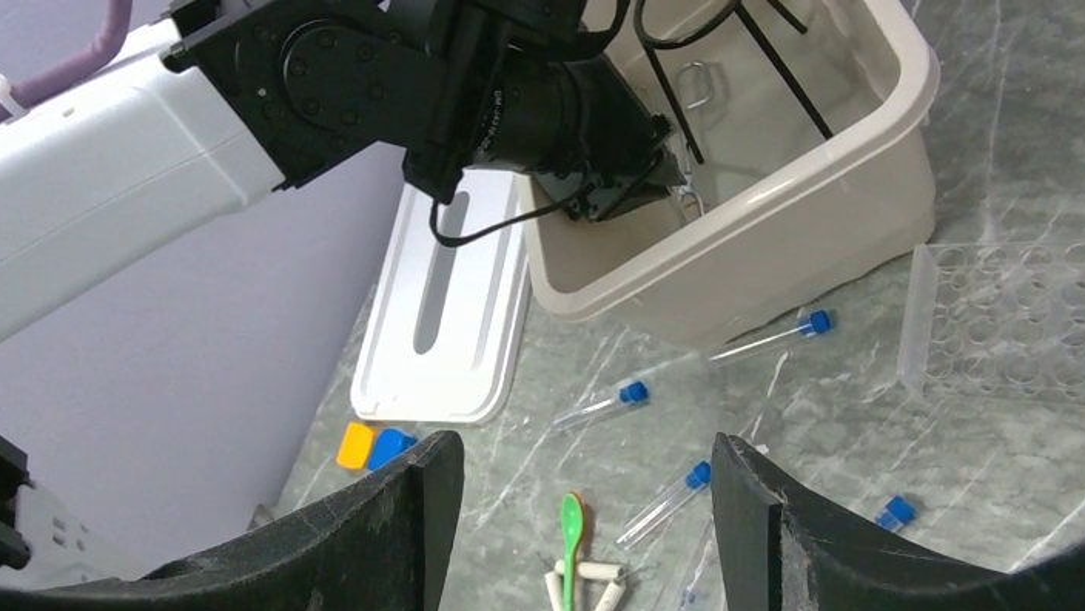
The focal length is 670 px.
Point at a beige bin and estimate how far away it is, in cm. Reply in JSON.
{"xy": [823, 204], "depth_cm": 31.2}
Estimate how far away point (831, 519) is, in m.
0.093
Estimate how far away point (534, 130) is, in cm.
31.2
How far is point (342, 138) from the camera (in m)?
0.249
